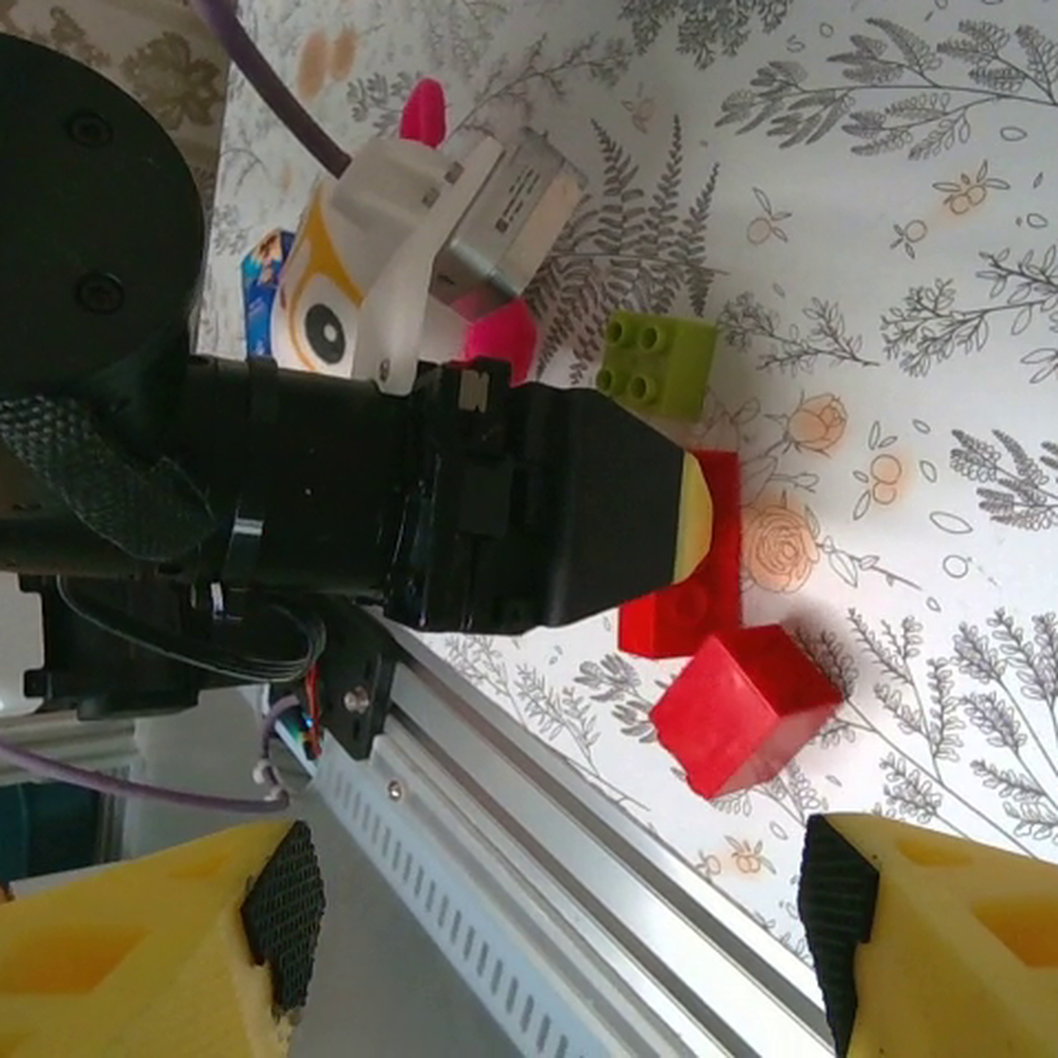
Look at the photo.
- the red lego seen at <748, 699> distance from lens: 23 cm.
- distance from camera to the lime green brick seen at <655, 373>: 28 cm.
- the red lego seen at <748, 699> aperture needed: 5 cm.
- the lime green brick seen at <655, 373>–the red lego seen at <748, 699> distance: 11 cm.
